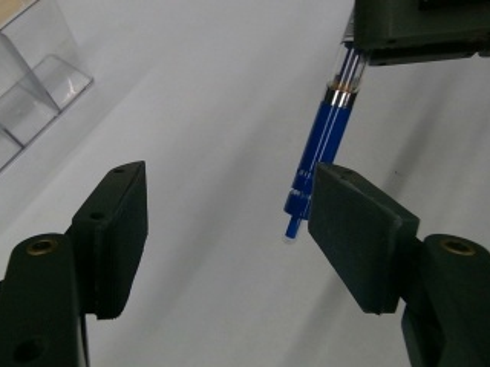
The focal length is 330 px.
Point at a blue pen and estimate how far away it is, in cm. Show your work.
Position in the image: (336, 109)
Edges: (312, 126), (342, 136)
Apparent size = sqrt((342 - 312)^2 + (136 - 126)^2) = 32 px
Real size: about 1.2 cm
Distance = focal length * real size / apparent size = 330 * 1.2 / 32 = 12.4 cm
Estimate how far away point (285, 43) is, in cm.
30.7
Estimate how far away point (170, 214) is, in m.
0.24
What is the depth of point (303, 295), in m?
0.22
